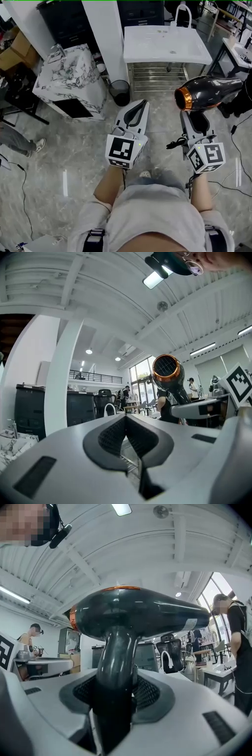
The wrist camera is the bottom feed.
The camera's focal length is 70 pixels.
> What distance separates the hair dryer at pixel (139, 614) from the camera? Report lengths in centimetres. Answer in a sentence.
The estimated depth of the hair dryer at pixel (139, 614) from the camera is 8.8 cm.
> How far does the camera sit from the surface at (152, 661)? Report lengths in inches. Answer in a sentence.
In camera coordinates, the surface at (152, 661) has a depth of 48.1 in.
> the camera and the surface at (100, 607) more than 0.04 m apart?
Yep.
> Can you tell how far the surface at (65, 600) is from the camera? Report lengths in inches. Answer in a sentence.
The range from the camera to the surface at (65, 600) is 75.3 in.
